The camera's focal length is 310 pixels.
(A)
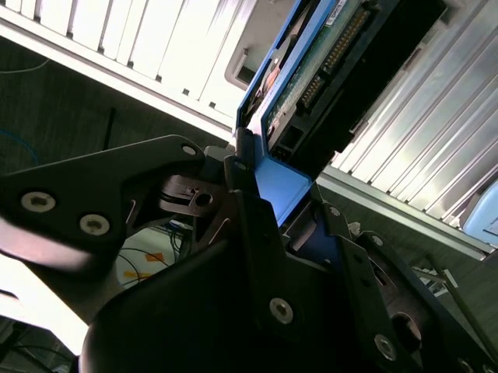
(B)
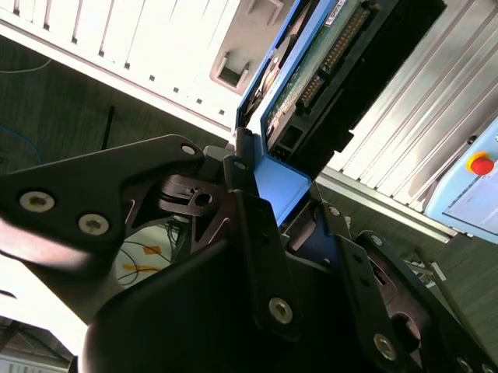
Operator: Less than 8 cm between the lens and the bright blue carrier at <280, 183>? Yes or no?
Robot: No
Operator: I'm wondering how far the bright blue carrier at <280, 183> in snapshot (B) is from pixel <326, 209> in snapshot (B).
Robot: Close to 2.3 cm.
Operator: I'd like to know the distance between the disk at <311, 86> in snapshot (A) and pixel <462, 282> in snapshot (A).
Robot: Roughly 217.4 cm.
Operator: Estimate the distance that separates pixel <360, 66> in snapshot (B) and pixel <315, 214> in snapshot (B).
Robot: I get 6.1 cm.
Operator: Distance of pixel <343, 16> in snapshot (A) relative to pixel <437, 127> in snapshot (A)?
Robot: ~41.4 cm
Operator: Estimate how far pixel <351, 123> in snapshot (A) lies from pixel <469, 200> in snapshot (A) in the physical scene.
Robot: Roughly 51.7 cm.
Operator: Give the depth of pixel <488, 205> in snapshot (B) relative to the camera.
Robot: That's 55.3 cm.
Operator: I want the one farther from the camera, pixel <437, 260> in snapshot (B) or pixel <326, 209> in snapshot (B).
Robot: Pixel <437, 260> in snapshot (B) is the more distant one.
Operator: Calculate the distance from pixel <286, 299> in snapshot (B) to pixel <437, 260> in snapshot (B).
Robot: I'd say 208.4 cm.
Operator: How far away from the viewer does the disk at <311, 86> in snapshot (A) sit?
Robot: 11.9 cm or so.
